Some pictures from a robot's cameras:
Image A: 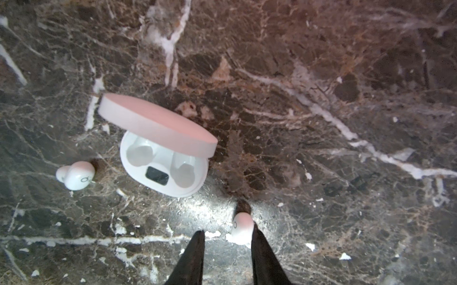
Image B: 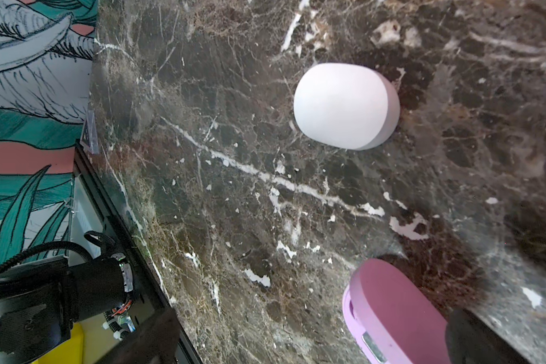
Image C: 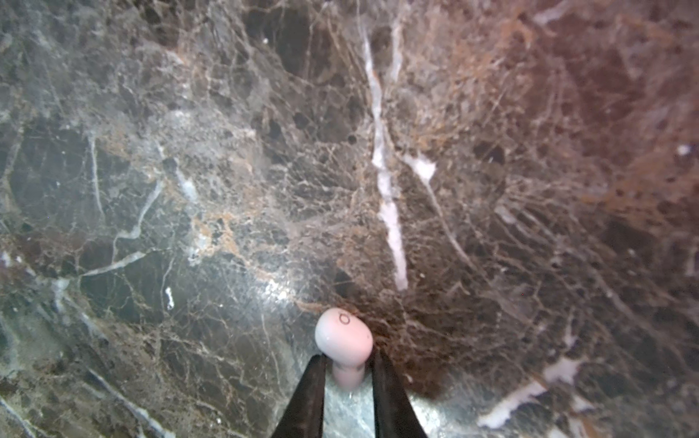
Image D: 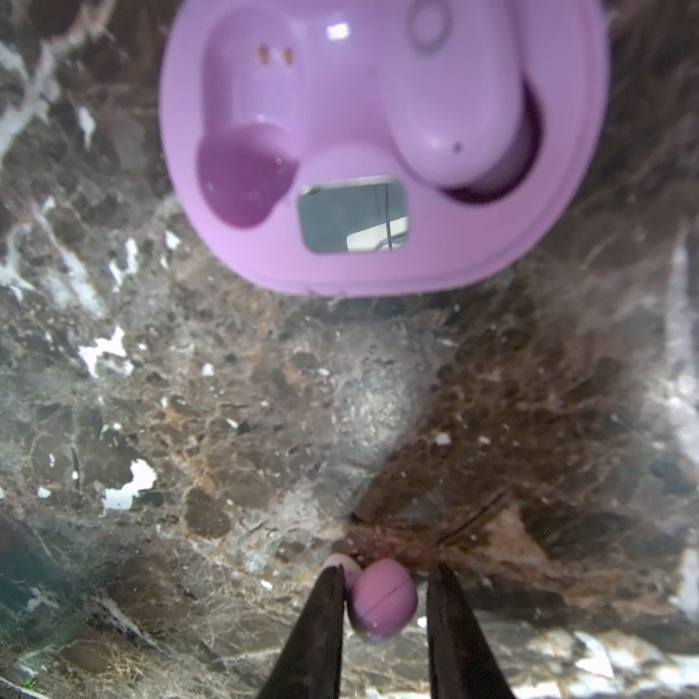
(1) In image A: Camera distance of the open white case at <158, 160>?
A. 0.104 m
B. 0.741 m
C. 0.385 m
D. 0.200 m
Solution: A
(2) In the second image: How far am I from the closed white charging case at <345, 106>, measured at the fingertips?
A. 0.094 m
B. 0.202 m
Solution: A
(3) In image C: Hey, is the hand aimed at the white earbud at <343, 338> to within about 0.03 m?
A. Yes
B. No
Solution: A
